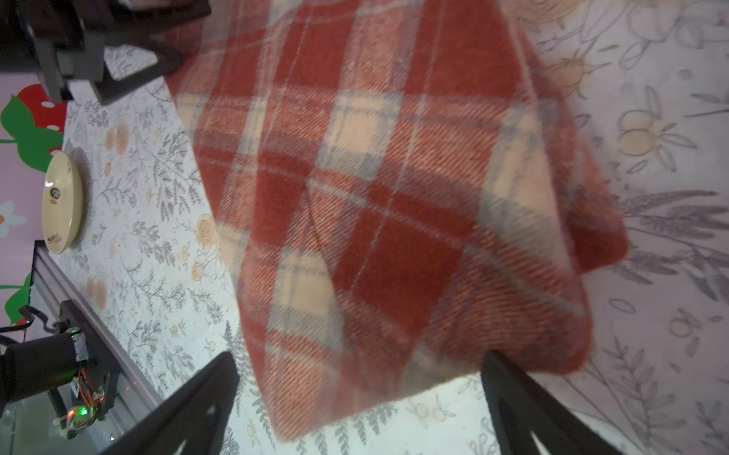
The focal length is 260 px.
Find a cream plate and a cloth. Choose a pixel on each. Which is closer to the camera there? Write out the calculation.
Cream plate: pixel (62, 192), depth ≈ 41.5 cm
Cloth: pixel (416, 214), depth ≈ 11.0 cm
Depths: 11.0 < 41.5
Answer: cloth
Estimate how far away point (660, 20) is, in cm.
10.0
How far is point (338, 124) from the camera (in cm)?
13.9
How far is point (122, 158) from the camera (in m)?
0.332
